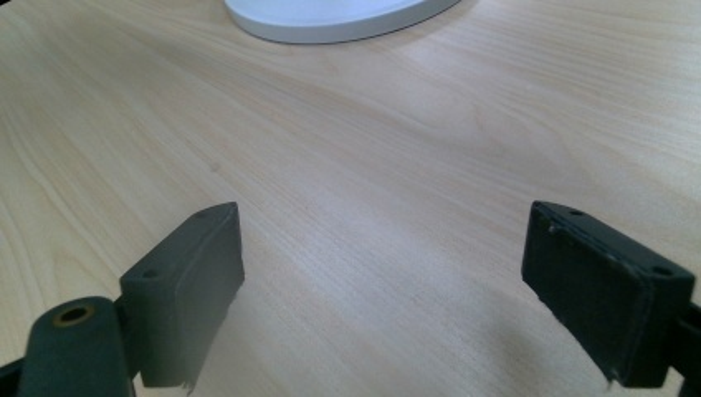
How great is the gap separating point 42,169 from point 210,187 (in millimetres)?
116

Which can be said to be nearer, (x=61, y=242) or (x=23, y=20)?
(x=61, y=242)

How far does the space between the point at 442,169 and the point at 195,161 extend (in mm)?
125

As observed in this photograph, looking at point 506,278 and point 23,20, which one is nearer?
point 506,278

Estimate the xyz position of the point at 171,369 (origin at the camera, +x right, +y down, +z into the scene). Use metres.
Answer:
(-0.034, 0.033, 0.068)

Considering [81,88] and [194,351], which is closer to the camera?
[194,351]

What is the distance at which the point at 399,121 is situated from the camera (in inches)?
7.01

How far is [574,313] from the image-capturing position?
78 mm

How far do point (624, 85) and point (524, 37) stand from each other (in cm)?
5.7

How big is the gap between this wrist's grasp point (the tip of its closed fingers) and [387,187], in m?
0.047

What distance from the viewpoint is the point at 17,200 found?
19.6cm

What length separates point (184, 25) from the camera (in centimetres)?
27.9

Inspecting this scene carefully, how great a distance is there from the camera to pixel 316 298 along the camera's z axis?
0.134 metres

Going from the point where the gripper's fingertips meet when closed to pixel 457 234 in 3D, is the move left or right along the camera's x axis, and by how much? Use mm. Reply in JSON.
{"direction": "right", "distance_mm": 33}

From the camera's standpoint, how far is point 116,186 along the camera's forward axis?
18.8 cm

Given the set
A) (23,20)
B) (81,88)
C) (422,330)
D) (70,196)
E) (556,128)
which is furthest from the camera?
(23,20)

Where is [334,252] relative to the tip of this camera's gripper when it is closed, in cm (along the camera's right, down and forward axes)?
(-1.5, 1.5, 3.1)

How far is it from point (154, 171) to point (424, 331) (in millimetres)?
157

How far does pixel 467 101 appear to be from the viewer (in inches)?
7.00

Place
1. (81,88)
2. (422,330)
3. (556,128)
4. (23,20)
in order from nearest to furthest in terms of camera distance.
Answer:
(422,330)
(556,128)
(81,88)
(23,20)

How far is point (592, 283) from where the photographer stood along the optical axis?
0.235 ft

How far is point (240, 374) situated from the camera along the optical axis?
0.123 m

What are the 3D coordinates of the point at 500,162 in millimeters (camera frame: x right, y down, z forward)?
(64, -15, 154)

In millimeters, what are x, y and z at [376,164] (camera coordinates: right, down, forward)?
(12, -15, 165)

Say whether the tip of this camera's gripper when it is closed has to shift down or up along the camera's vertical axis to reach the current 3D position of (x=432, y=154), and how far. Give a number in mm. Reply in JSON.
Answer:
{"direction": "up", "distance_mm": 26}

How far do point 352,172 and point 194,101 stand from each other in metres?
0.119

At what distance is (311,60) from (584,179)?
6.33 inches
